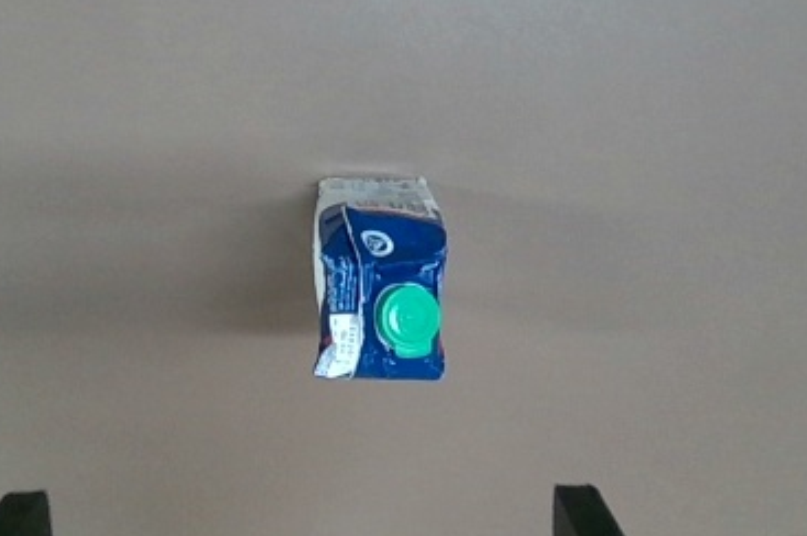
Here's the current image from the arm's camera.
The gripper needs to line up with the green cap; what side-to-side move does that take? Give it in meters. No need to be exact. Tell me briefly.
0.04 m right, roughly.

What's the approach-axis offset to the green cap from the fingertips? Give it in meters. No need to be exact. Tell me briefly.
It's 0.25 m.

